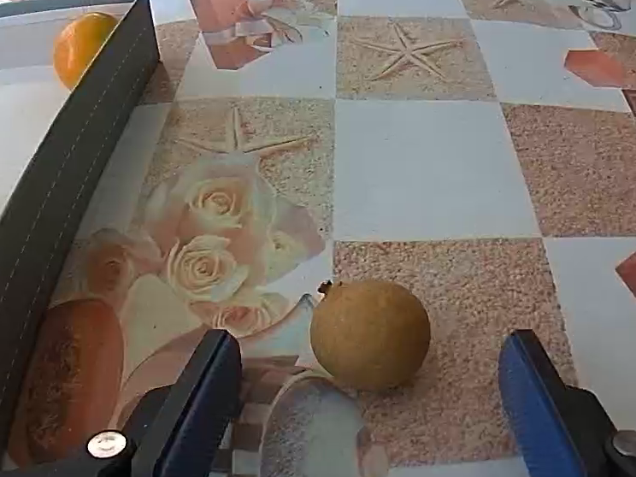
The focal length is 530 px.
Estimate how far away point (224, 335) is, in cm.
11.0
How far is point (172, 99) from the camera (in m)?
0.191
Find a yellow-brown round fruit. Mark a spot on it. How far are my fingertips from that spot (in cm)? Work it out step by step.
Where the fingertips would meet: at (368, 345), depth ≈ 13.1 cm
Yellow-brown round fruit: at (369, 328), depth ≈ 11.0 cm
Forward = object depth - fingertip depth = 11.0 - 13.1 = -2.1 cm
Right of the fingertips ≈ 0.0 cm
Down from the fingertips ≈ -0.9 cm
Straight-line distance = √(forward² + right² + down²) = √((-2.1)² + 0.0² + (-0.9)²) = 2.3 cm
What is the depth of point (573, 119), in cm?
19.5
